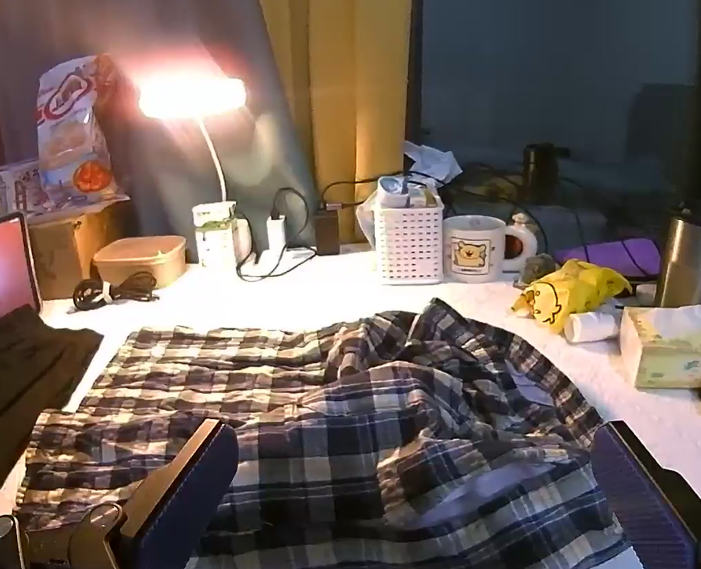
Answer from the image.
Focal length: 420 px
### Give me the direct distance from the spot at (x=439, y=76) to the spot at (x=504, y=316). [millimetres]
432 mm

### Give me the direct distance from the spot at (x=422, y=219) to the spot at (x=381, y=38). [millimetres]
268 mm

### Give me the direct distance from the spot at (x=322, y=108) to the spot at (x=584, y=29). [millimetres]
561 mm

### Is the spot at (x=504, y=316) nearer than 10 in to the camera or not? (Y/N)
N

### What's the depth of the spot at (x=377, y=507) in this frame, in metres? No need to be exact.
0.22 m

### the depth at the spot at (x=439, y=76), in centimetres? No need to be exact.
65 cm

